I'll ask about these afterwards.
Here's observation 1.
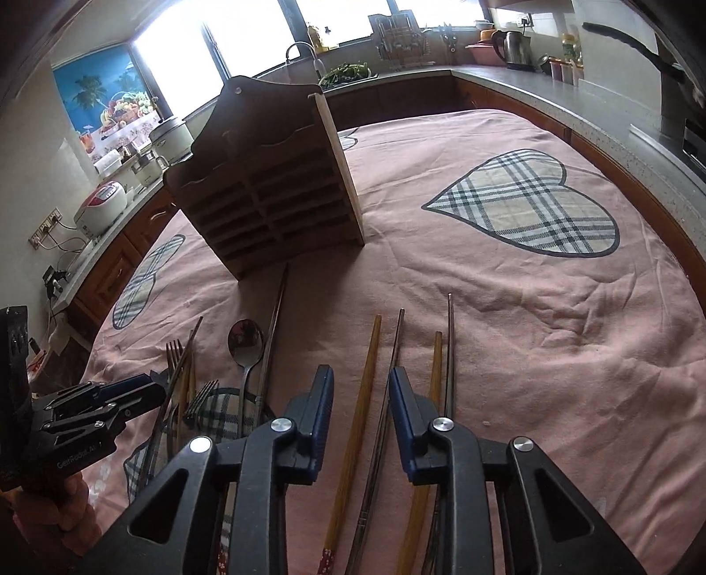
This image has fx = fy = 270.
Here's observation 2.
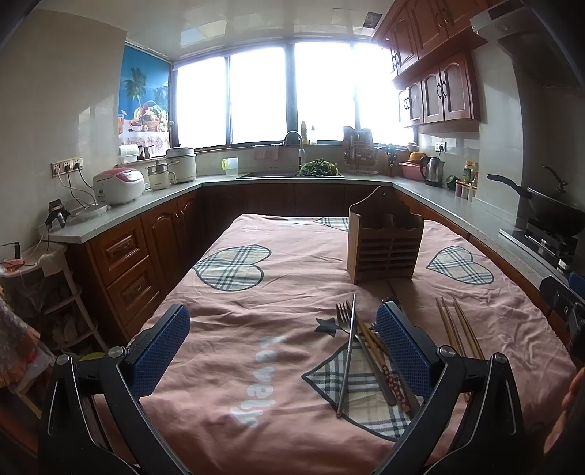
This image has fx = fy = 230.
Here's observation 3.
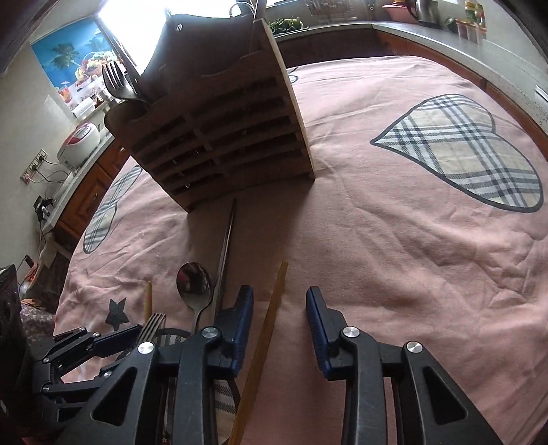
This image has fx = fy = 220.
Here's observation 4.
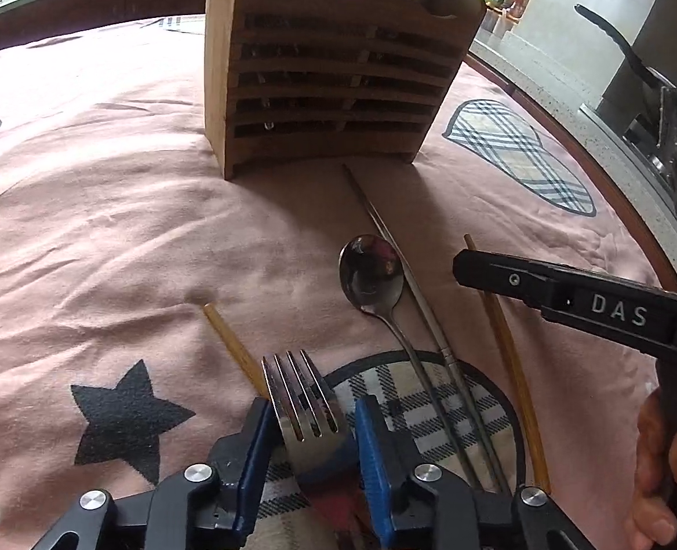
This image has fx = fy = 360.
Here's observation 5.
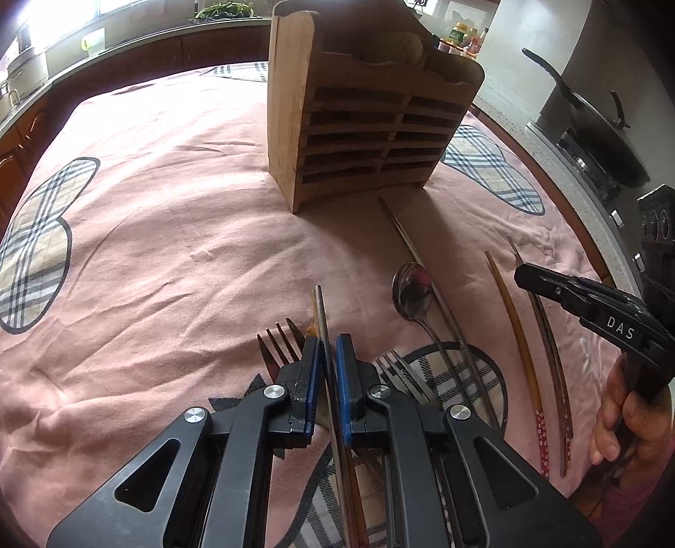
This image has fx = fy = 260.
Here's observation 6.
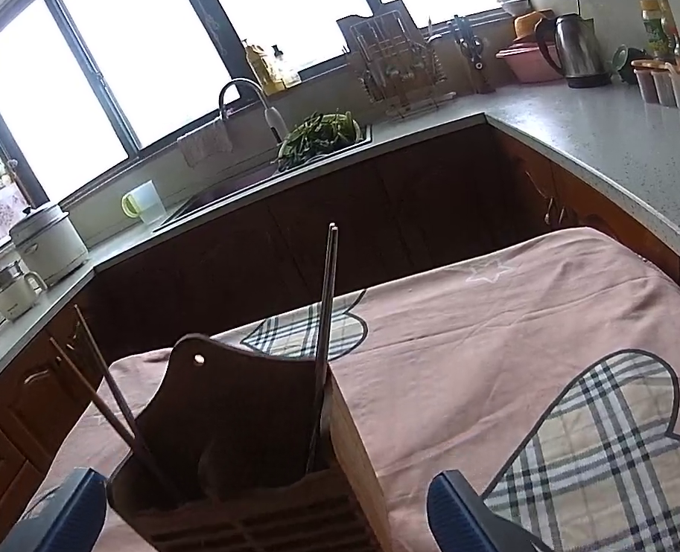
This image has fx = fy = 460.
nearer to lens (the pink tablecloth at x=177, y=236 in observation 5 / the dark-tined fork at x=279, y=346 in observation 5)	The dark-tined fork.
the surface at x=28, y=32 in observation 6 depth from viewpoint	1786mm.
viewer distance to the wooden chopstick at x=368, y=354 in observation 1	168mm.
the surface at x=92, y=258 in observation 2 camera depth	686mm.
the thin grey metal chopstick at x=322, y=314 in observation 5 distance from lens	139mm.
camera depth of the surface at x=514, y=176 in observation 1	246mm.
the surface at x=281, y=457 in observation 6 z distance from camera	266mm.
